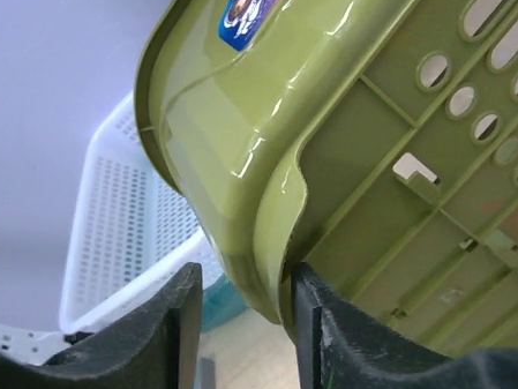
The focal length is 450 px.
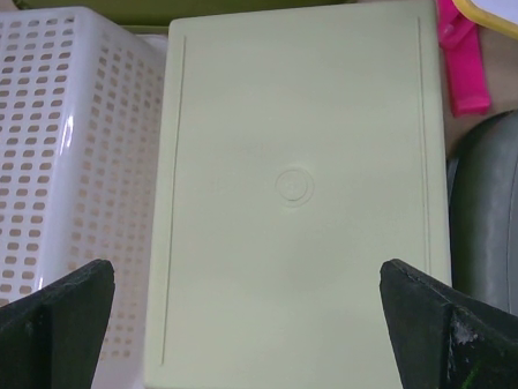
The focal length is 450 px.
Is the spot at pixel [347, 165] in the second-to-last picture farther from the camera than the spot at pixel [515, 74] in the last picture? No
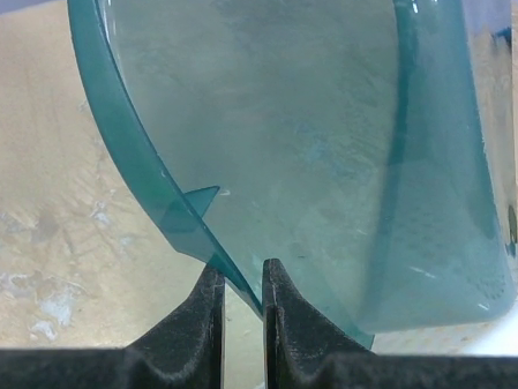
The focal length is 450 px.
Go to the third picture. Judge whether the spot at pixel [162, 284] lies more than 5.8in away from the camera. Yes
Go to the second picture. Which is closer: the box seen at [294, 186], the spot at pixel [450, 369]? The spot at pixel [450, 369]
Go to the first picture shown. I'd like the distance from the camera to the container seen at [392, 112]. Roughly 5.1in
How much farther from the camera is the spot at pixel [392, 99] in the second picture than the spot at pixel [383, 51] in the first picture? 6.9in
